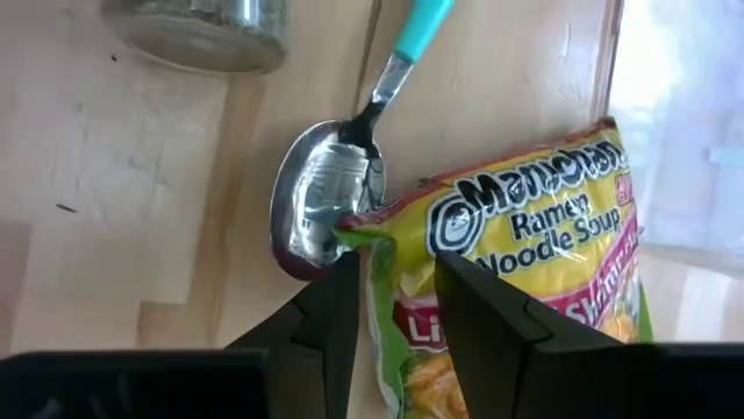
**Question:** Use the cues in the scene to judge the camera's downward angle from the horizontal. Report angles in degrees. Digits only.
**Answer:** 68

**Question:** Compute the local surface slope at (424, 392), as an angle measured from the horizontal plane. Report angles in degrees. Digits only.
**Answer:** 36

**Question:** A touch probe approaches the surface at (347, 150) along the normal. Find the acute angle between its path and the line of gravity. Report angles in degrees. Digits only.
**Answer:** 30

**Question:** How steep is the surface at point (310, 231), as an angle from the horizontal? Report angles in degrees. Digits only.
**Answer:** 8

